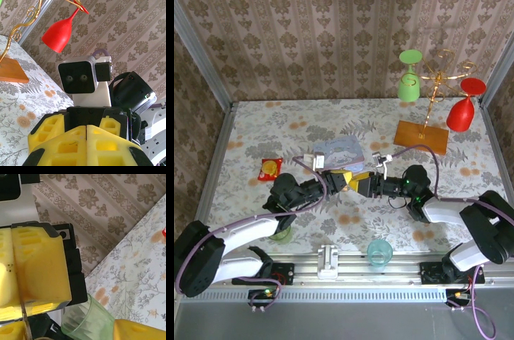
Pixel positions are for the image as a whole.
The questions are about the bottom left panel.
The left/right gap between the gripper fingers and the brownish key near [24, 322] measures 20 mm to the left.
